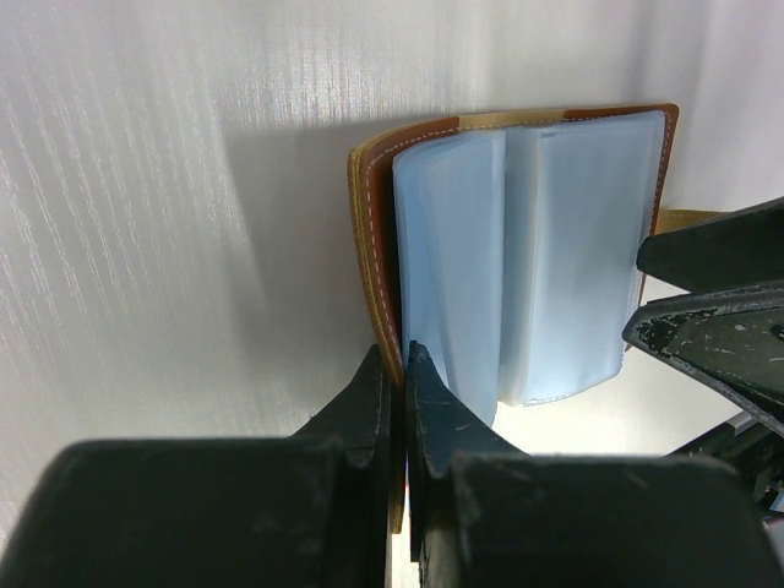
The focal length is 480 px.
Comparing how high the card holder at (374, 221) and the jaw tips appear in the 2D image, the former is higher.
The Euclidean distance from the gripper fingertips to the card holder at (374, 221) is 0.06 m.
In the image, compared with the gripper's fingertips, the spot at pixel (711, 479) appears lower.
